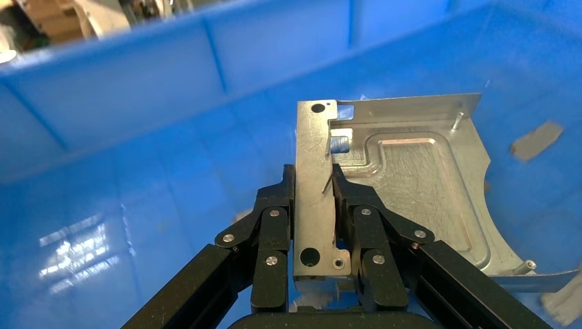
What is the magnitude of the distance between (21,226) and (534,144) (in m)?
0.446

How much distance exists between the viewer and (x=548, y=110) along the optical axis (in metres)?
0.291

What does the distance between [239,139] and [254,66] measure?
0.280ft

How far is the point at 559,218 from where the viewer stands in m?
0.221

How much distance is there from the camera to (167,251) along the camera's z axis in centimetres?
22.2

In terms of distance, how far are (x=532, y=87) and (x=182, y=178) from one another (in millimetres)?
368

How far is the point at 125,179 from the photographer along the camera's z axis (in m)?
0.268

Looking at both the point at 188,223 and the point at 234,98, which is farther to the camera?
the point at 234,98

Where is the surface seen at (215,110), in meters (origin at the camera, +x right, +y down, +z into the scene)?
(-0.082, -0.062, 0.319)

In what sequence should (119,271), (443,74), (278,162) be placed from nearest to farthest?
(119,271), (278,162), (443,74)

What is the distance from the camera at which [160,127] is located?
0.308 m

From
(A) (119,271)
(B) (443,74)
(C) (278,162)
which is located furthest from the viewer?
(B) (443,74)

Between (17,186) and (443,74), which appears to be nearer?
(17,186)

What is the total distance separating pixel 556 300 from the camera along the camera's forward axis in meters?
0.178

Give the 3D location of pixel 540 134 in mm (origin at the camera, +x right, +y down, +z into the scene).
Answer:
(228, -31, 271)

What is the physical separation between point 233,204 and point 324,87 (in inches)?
6.79

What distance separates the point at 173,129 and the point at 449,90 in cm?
29.4

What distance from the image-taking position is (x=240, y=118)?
0.309 m

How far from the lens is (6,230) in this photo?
0.796 feet

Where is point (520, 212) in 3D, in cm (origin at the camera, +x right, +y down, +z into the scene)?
(17.5, 3.4, 22.6)

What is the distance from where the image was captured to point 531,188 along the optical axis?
23.8cm

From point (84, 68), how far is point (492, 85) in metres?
0.394

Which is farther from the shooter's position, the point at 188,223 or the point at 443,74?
the point at 443,74
